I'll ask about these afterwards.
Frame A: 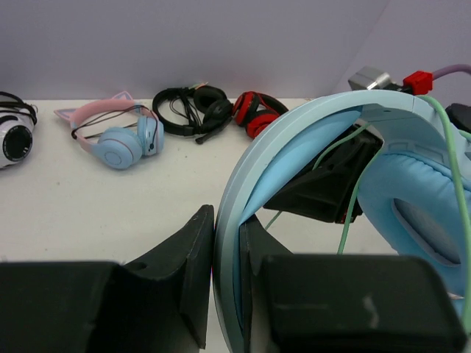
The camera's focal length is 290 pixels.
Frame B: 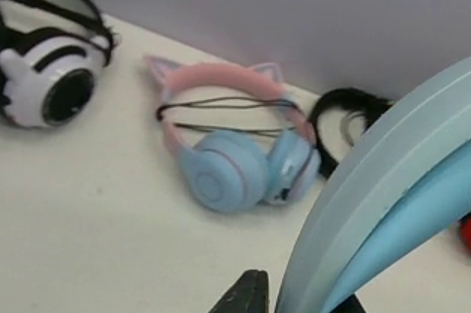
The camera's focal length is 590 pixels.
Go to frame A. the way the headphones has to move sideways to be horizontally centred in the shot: right.
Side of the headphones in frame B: left.
